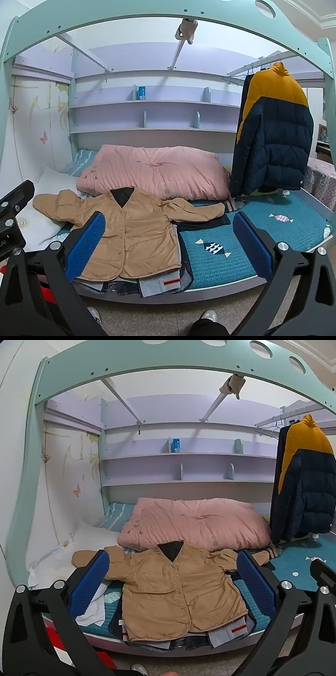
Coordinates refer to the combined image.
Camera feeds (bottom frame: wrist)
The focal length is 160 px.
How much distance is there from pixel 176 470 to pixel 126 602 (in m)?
1.134

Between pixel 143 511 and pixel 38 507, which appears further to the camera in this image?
pixel 143 511

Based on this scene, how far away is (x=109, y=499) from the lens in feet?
4.967

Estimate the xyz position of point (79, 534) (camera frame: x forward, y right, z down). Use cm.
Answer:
(90.1, -57.3, 17.0)

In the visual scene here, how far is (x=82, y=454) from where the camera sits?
1019 millimetres

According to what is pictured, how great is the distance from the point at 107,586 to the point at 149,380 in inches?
64.73

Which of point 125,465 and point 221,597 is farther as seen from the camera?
point 125,465

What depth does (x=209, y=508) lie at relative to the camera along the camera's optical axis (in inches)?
41.25

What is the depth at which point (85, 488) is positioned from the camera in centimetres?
111.1

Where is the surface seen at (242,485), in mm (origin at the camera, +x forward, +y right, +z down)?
(1367, 692, -217)

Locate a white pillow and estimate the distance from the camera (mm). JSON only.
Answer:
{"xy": [83, 544], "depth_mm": 834}

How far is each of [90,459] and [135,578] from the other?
40.42 inches

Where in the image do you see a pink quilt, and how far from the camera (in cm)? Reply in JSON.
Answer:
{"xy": [199, 521], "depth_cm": 96.2}

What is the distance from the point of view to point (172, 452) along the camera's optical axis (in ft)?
4.297

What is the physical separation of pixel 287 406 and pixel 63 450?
214.2cm

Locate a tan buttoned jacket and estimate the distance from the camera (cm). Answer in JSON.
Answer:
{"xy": [173, 588], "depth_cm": 60.8}

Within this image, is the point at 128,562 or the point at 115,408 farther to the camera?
the point at 115,408

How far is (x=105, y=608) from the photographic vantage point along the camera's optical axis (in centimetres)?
49.9

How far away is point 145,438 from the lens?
53.09 inches

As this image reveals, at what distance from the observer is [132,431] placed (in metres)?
1.330
